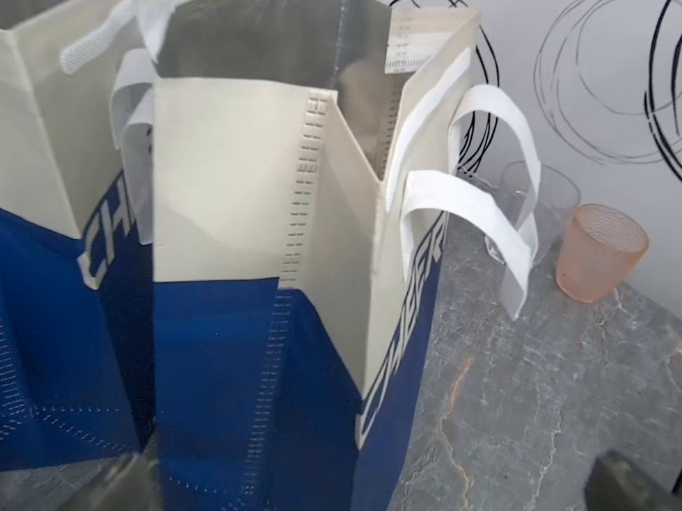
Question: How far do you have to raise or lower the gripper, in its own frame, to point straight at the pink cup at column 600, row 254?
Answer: 154 millimeters down

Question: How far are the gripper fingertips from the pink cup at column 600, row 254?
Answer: about 426 millimeters

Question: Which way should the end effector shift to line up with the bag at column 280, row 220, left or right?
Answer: left

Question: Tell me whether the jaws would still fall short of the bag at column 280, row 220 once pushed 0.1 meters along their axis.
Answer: nope

